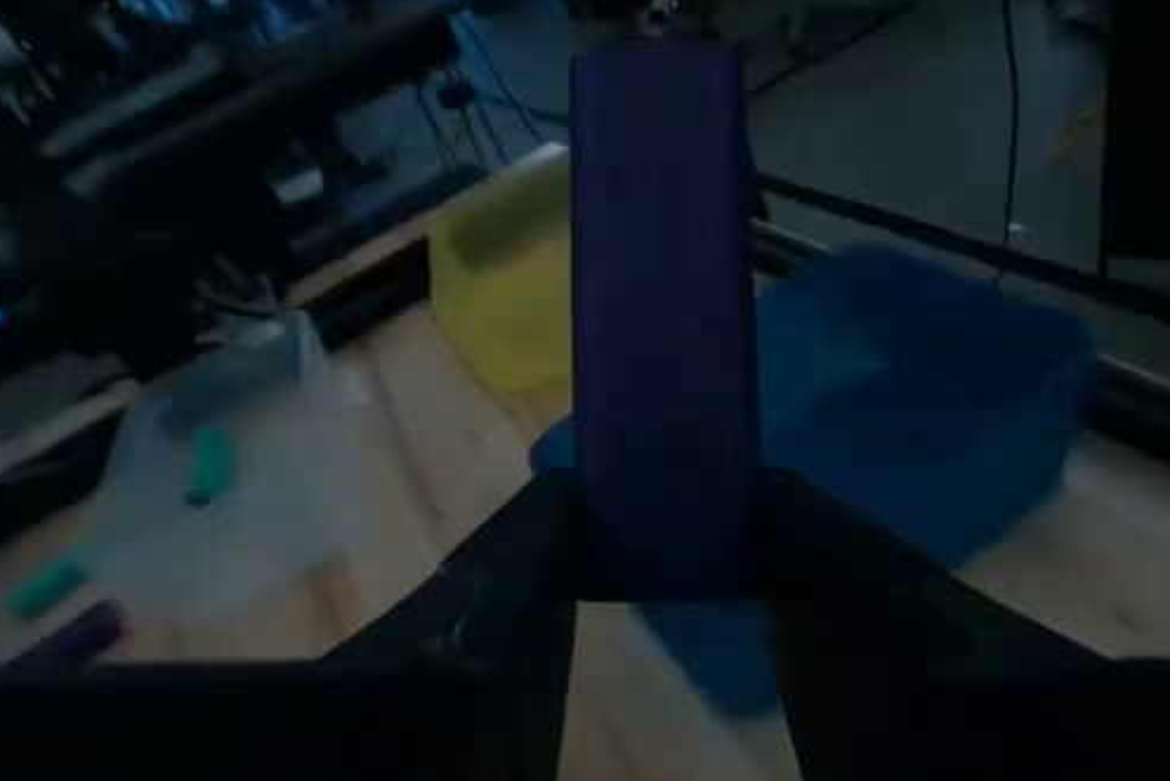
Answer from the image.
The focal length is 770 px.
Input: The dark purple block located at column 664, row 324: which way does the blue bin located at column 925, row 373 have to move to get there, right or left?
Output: left
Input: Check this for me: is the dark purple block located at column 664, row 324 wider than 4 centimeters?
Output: nope
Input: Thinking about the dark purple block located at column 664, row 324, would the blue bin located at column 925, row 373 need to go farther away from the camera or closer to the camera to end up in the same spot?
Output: closer
